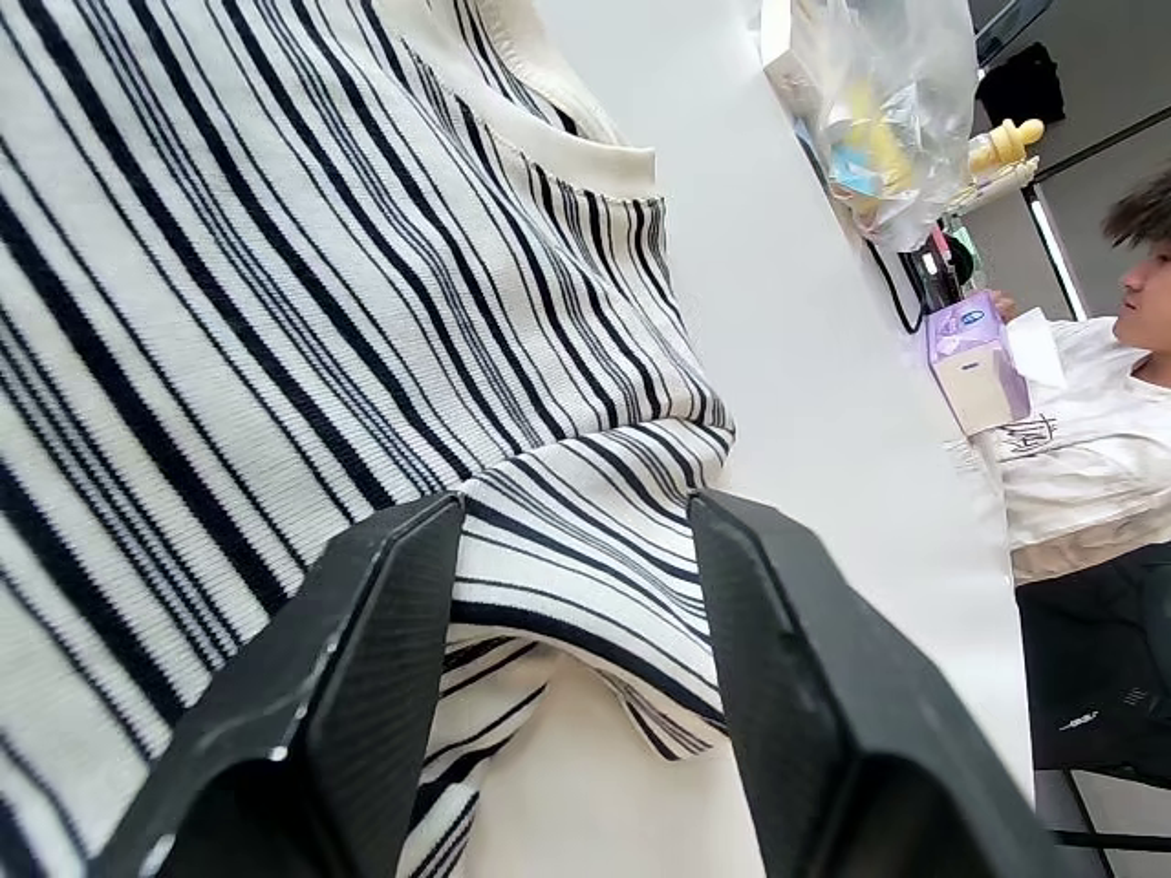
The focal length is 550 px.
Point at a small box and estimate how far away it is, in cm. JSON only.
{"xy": [970, 352], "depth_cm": 57.3}
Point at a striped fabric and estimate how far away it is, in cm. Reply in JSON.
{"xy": [302, 306], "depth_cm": 10.6}
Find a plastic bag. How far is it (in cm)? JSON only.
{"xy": [891, 64], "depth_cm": 46.4}
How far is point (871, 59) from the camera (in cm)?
45.7
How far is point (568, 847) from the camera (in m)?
0.117
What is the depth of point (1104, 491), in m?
0.729
